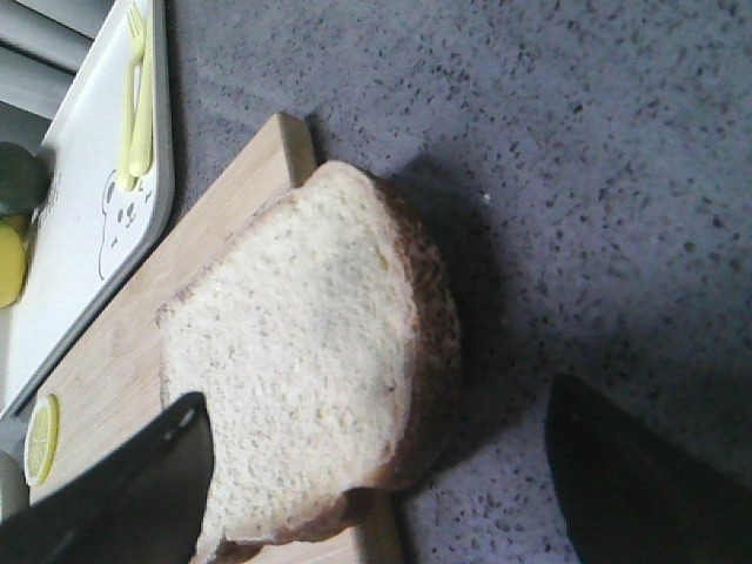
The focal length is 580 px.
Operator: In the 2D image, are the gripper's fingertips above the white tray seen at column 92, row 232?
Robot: No
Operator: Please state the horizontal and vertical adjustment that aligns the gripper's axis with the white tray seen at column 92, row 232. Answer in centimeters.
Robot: Left 22.4 centimeters, down 6.2 centimeters
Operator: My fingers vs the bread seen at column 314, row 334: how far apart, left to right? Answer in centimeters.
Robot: Left 2.0 centimeters
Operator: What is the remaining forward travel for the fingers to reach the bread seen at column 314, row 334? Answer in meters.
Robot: 0.055 meters
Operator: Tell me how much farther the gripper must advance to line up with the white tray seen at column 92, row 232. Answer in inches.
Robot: 13.2 inches
